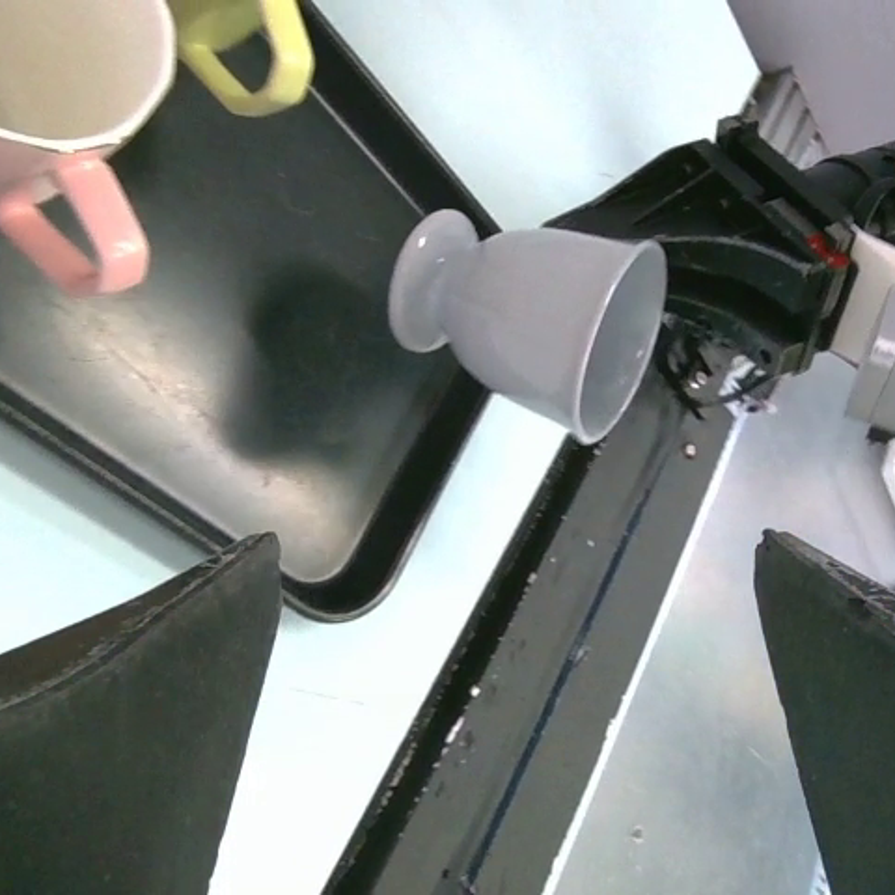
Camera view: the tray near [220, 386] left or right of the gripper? Left.
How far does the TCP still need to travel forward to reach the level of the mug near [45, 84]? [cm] Approx. 19.2 centimeters.
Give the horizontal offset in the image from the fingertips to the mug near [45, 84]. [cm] For the mug near [45, 84]: 16.4 centimeters to the left.
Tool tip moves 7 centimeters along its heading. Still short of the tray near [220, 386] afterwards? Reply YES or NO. YES
